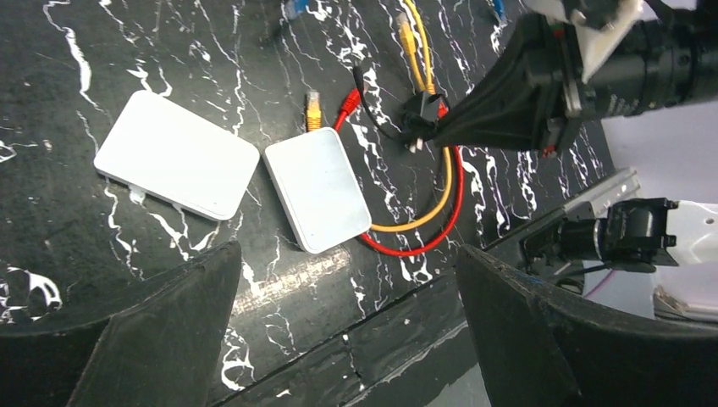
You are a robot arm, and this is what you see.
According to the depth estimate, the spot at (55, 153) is 259 millimetres from the camera.
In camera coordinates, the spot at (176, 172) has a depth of 278 millimetres.
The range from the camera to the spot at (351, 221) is 339 millimetres.
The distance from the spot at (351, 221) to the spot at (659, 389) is 289 millimetres.
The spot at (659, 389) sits 55 millimetres from the camera.
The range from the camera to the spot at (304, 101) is 364 millimetres.
